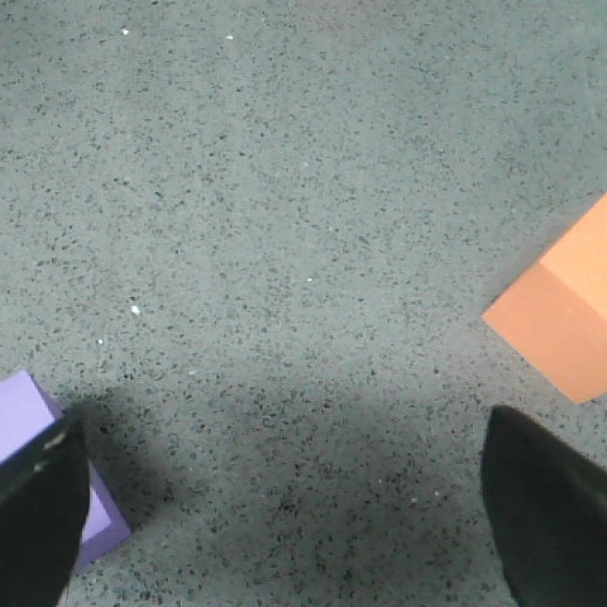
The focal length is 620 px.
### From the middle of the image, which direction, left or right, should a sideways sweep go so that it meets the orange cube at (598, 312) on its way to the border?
right

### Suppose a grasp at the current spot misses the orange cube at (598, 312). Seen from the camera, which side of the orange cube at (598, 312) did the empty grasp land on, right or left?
left

